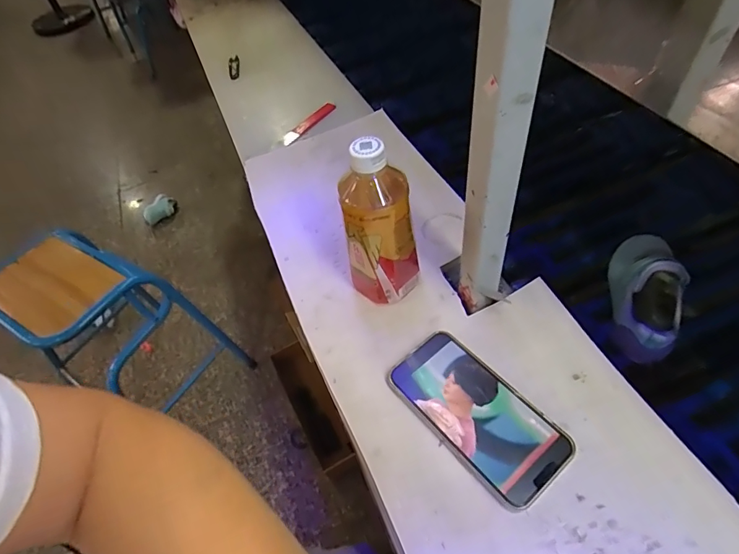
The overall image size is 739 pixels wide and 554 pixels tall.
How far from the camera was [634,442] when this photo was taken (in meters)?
0.381

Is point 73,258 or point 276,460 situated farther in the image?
point 276,460

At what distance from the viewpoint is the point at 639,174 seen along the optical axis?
2.114 ft

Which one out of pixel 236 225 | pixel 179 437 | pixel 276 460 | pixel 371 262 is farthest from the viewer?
pixel 236 225

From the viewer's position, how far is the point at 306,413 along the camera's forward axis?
1.178 m

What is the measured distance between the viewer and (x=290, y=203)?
0.604m

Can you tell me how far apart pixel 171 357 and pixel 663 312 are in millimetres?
1308

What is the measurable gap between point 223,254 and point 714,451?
1469 mm

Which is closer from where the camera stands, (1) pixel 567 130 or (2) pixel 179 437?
(2) pixel 179 437

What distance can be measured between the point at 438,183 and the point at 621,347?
296 mm

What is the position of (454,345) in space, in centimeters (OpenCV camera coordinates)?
(8.5, 6.8, 44.8)

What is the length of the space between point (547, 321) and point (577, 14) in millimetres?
273

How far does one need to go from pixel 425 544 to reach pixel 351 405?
13.1cm

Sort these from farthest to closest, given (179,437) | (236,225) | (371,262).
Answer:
(236,225) → (371,262) → (179,437)

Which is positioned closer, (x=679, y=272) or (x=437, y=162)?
(x=679, y=272)

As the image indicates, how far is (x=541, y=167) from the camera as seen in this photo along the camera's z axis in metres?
0.708

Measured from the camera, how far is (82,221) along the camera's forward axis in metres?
1.858

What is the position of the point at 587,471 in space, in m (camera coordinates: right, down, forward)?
(0.181, 0.162, 0.374)

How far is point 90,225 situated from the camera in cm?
182.0

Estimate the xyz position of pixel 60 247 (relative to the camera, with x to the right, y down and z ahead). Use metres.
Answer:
(-0.683, -0.065, 0.994)

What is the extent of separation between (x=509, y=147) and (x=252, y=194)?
16.53 inches

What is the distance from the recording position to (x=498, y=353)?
0.452 meters

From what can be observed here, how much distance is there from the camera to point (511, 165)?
13.37 inches
